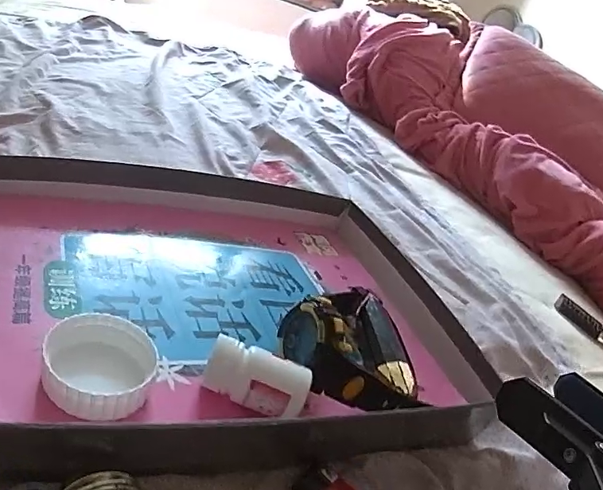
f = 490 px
Estimate the camera's range to the point at (483, 487). Roughly is fine.
Answer: Looks like 243 mm.
Depth to the point at (169, 131), please. Roughly is fine.
Answer: 497 mm or so.
Is the point at (430, 344) less than 750 mm out from the lens?
Answer: yep
between the point at (420, 385) and the point at (347, 338) which is further from camera
Answer: I think the point at (420, 385).
Report the point-to-point distance between the point at (347, 338) and the point at (234, 10). Roughly is fine.
Answer: Just about 2973 mm.
From where this photo was taken, how far away is the point at (557, 102)? Roughly is fine.
Answer: 943 mm.
camera to the point at (234, 10) distance pls
Roughly is fine.
Answer: I'd say 2772 mm.
Estimate, in the real 3D scene, the distance from the point at (557, 102) to the point at (420, 385). Roughly is fine.
Answer: Roughly 916 mm.
